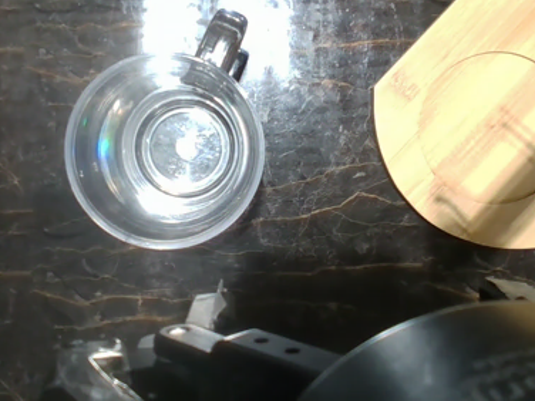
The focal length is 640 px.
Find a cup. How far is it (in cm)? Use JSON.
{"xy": [164, 138], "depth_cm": 42.1}
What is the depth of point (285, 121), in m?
0.422
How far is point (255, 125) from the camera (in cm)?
30.0
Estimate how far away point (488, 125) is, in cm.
41.3
